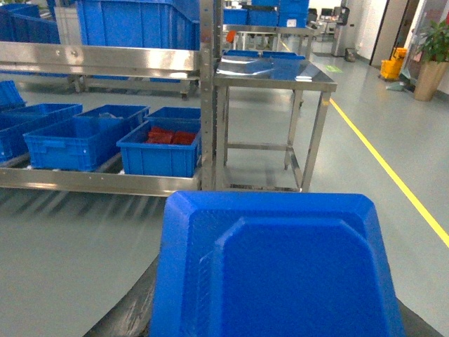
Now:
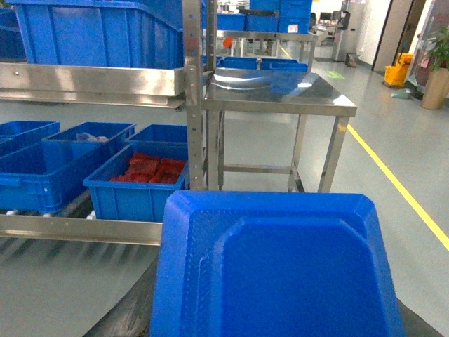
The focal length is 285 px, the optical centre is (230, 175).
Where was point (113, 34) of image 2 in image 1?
[148, 23]
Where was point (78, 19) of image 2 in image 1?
[122, 11]
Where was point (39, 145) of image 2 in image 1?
[72, 120]
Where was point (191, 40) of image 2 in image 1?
[205, 29]
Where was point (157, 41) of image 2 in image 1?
[178, 31]
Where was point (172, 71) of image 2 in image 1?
[192, 52]
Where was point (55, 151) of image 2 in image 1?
[84, 125]
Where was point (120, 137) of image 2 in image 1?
[137, 116]
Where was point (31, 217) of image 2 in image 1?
[74, 172]
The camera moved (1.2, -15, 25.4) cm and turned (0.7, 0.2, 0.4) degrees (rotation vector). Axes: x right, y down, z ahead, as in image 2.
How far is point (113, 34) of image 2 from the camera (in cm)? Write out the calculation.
Same point in image 1: (148, 23)
Lens distortion: small
Corrected for the turn = (148, 23) rotated by (-0.7, -0.2, -0.4) degrees = (146, 28)
Disparity in x = 146 - 113 = 33 px
Pixels from centre = 146 - 230 = -84 px
Depth = (focal length × move right - pixels from centre × move ahead) / disparity = (285 × 1.2 - (-84) × 25.4) / 33 = (342 - (-2133.6)) / 33 = 2475.6 / 33 = 75.0 cm
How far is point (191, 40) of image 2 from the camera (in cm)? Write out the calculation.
Same point in image 1: (205, 29)
Lens distortion: small
Corrected for the turn = (205, 29) rotated by (-0.7, -0.2, -0.4) degrees = (203, 34)
Disparity in x = 203 - 191 = 12 px
Pixels from centre = 203 - 230 = -27 px
Depth = (focal length × move right - pixels from centre × move ahead) / disparity = (285 × 1.2 - (-27) × 25.4) / 12 = (342 - (-685.8)) / 12 = 1027.8 / 12 = 85.6 cm
